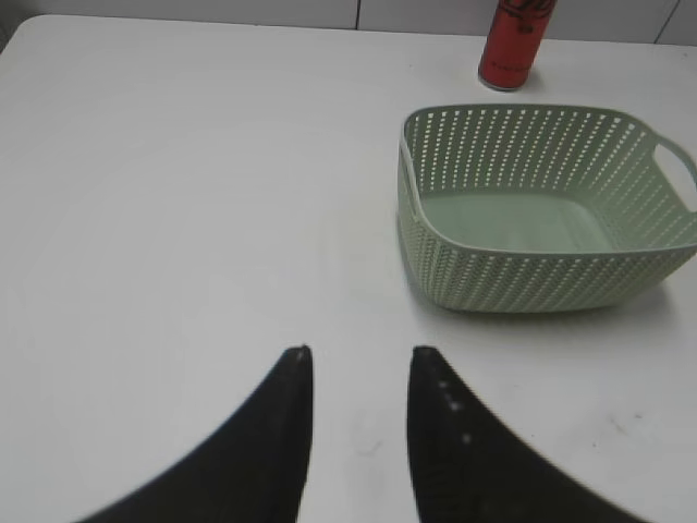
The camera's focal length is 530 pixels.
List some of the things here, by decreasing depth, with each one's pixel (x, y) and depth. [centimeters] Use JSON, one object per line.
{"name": "red can", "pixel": [518, 27], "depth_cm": 57.3}
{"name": "green plastic basket", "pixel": [512, 208], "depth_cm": 48.6}

